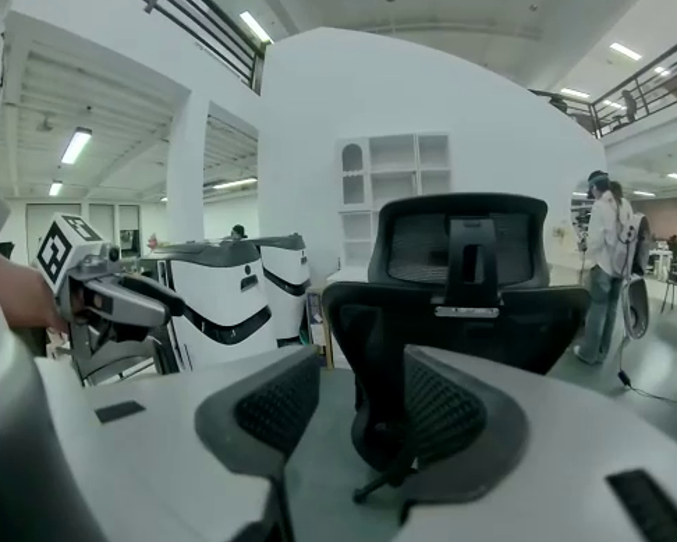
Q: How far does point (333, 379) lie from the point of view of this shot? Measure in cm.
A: Somewhere near 151.8 centimeters.
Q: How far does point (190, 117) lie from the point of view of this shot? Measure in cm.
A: Approximately 127.1 centimeters.
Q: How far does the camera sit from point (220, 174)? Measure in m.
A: It's 3.868 meters away.
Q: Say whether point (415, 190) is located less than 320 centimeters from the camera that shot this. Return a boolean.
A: True
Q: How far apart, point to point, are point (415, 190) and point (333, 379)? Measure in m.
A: That's roughly 1.629 meters.
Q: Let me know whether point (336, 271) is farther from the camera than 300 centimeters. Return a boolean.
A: False
